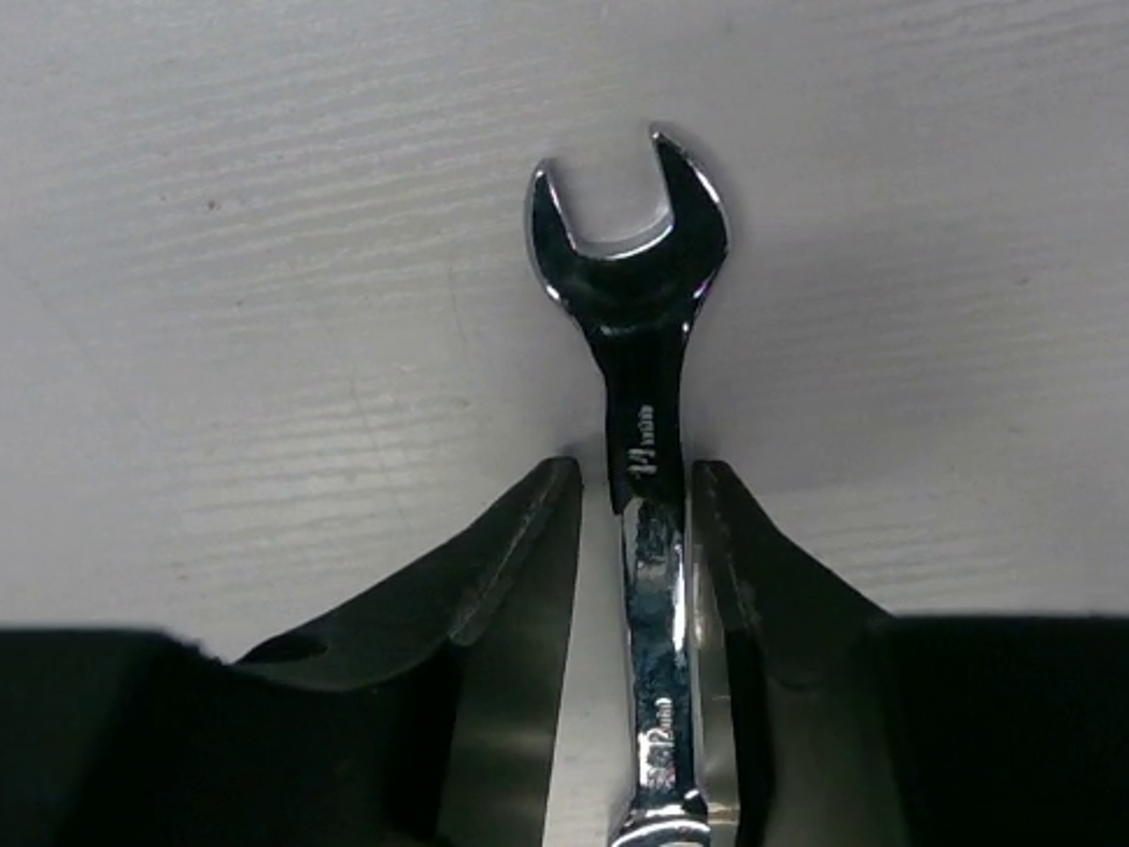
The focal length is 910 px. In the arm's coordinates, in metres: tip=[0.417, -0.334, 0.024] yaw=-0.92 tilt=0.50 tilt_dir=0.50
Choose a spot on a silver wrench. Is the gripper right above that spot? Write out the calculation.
Silver wrench: at (632, 278)
Where the gripper would land: (632, 475)
Offset right in the picture ≈ -0.001 m
Offset up in the picture ≈ 0.036 m
Picture right, in the arm's axes = (cos(yaw), sin(yaw)) = (cos(-0.92), sin(-0.92)) = (0.606, -0.796)
Picture up, in the arm's axes = (-sin(yaw), cos(yaw)) = (0.796, 0.606)
Move = offset right × picture right + offset up × picture up = -0.001 × (0.606, -0.796) + 0.036 × (0.796, 0.606) = (0.028, 0.023) m
New position = tip + move = (0.417, -0.334) + (0.028, 0.023) = (0.445, -0.311) m
Length of the move = √(0.028² + 0.023²) = 0.036 m
Lined up (within 0.02 m)? 0.036 ≥ 0.02, so no
